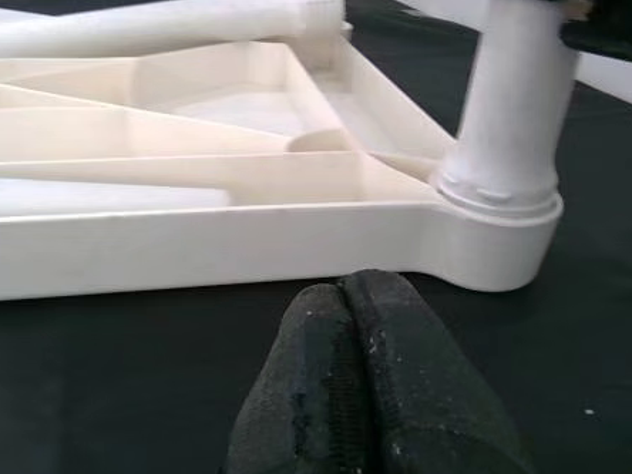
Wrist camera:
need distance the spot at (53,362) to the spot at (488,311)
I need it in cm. My estimate is 16.9 cm.
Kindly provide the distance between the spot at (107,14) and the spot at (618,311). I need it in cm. Looks like 39.6 cm.
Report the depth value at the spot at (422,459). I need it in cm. I'd say 5.8 cm.
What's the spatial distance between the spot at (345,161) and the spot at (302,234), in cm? About 5.5 cm, straight-line.
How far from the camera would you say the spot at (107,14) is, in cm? The camera is 43.3 cm from the spot at (107,14).
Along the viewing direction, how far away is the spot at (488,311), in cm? That's 24.1 cm.
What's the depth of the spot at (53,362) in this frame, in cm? The depth is 19.9 cm.
